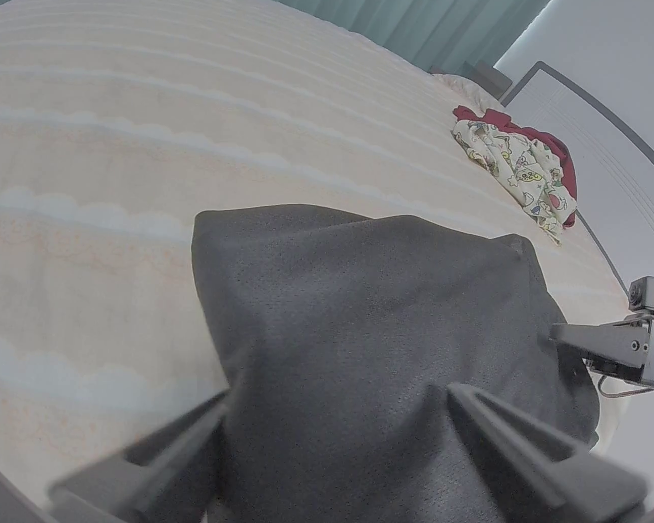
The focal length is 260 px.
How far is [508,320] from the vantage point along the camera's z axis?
0.17 metres

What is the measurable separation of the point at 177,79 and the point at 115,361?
9.43 inches

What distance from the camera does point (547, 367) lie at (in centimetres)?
16.9

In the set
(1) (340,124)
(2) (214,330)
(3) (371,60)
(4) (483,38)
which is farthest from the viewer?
(4) (483,38)

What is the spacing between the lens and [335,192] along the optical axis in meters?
0.19

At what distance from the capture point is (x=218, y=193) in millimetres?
144

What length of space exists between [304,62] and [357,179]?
0.28m

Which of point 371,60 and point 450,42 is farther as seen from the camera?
point 450,42

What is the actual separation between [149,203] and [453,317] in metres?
0.18

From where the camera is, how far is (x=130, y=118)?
0.15m

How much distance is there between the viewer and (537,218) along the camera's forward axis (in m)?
0.41

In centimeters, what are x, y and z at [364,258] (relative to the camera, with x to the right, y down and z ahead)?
(2.0, -0.2, 13.7)

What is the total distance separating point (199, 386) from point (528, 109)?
1677mm

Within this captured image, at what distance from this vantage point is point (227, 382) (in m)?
0.10

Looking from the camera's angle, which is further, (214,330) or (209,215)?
(209,215)

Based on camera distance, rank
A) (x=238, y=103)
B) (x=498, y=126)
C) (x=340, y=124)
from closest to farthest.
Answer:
(x=238, y=103)
(x=340, y=124)
(x=498, y=126)

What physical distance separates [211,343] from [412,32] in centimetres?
172.6

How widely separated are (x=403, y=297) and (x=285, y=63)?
1.169 ft

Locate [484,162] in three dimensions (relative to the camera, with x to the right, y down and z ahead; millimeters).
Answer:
(286, -184, 412)

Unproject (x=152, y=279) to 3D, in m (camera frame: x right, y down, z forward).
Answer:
(-0.077, 0.008, 0.103)

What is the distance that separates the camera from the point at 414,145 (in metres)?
0.32

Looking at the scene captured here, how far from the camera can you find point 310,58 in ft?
1.22

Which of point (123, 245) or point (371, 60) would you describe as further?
point (371, 60)
